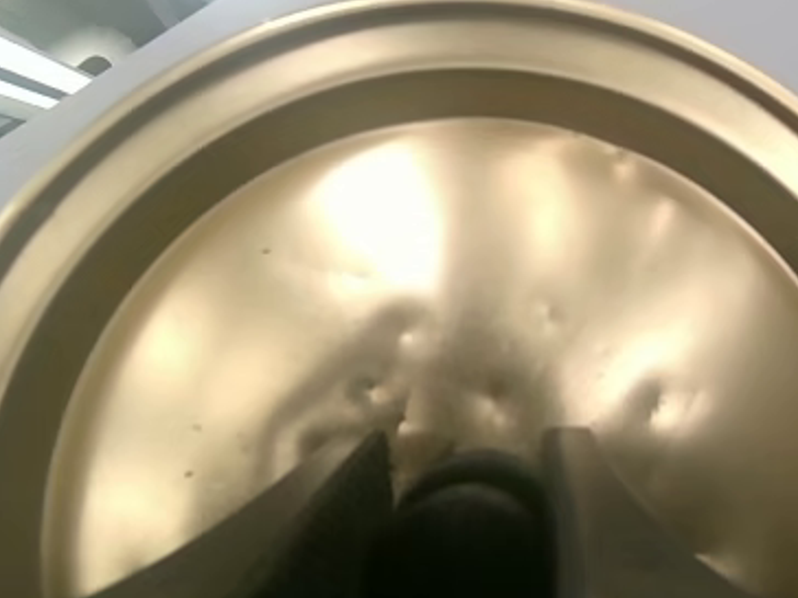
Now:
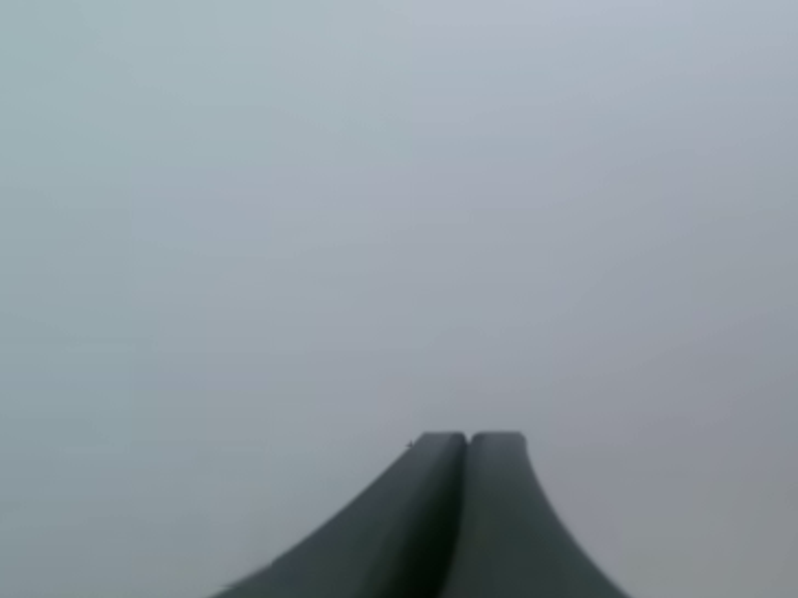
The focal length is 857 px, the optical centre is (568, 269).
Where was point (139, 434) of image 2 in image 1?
out of view
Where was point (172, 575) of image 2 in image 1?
out of view
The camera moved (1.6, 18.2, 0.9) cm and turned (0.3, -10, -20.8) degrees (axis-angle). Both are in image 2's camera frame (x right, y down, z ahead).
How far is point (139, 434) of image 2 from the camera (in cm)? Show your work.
In image 1: out of view, so can't triangulate
Estimated depth ≈ 47.4 cm
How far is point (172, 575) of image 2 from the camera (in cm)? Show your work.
In image 1: out of view, so can't triangulate
Estimated depth ≈ 48.5 cm
